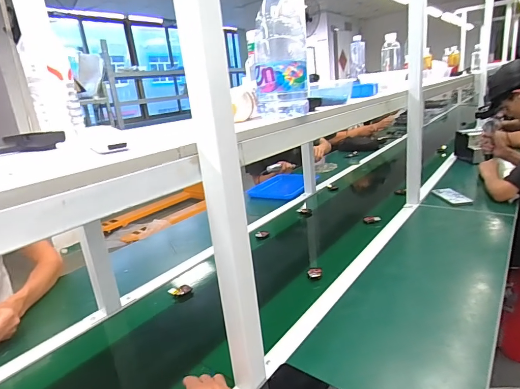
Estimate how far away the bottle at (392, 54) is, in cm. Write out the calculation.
Endpoints: (391, 32), (391, 70)
Actual size ≈ 14.7 cm
Size in the image = 70 − 32 = 38 px
Focal length ≈ 350 px
Depth = focal length × actual size / size in the image = 350 × 14.7 / 38 = 135.4 cm
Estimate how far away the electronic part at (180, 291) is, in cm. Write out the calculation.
Endpoints: (169, 293), (192, 287)
Actual size ≈ 6.0 cm
Size in the image = √((192 − 169)² + (293 − 287)²) = 24 px
Depth = focal length × actual size / size in the image = 350 × 6.0 / 24 = 87.5 cm
